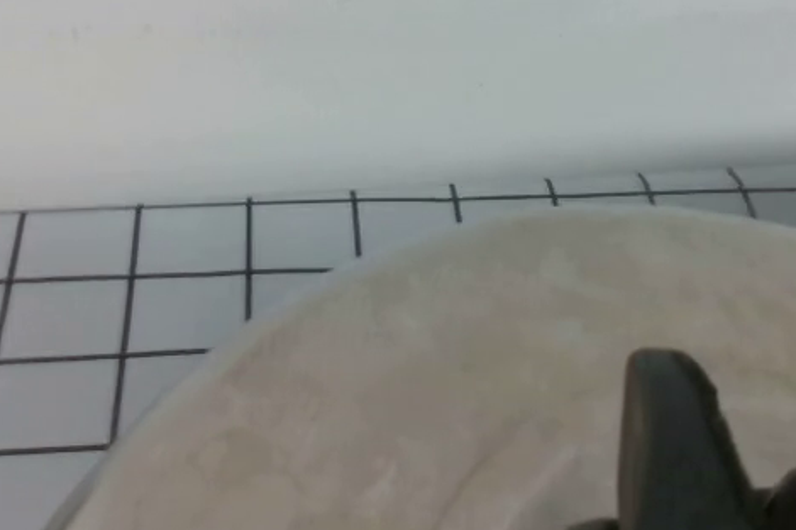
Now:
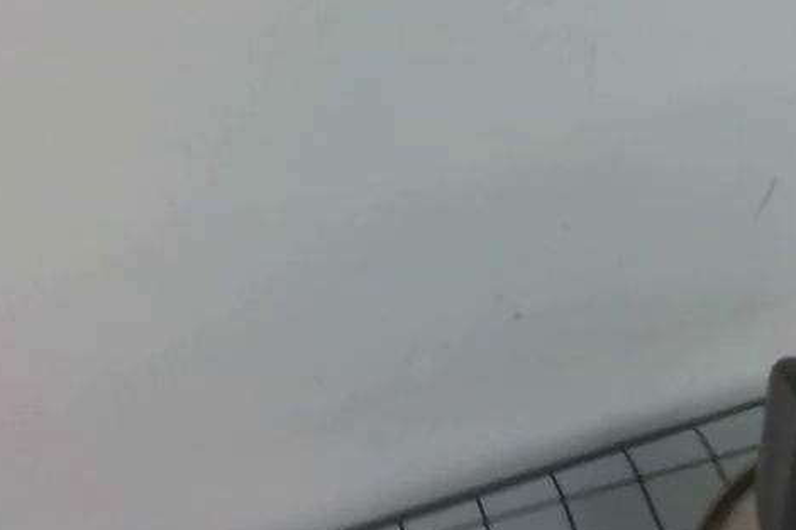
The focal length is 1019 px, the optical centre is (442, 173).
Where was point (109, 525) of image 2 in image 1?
[221, 95]
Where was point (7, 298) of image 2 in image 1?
out of view
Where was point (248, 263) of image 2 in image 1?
out of view
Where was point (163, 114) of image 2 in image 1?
out of view
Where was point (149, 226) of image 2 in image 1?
out of view
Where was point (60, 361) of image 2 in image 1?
out of view
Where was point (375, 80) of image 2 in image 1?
out of view
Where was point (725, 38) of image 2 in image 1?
out of view
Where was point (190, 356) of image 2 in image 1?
out of view
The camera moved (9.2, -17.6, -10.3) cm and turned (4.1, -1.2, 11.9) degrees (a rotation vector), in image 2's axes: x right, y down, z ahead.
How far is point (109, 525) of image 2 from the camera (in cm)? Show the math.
In image 1: (221, 95)
Lens distortion: small
Corrected for the turn = (221, 95) rotated by (-4.1, 1.2, -11.9) degrees = (240, 212)
Disparity in y = 212 - 525 = -313 px
Pixels from centre = 212 - 173 = 39 px
Depth = (focal length × move down - pixels from centre × move ahead) / disparity = (1019 × (-17.6) - 39 × (-10.3)) / (-313) = (-17934.4 - (-401.7)) / (-313) = -17532.7 / (-313) = 56.0 cm
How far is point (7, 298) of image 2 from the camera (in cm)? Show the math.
In image 1: out of view, so can't triangulate
Depth by eye ≈ 46.0 cm
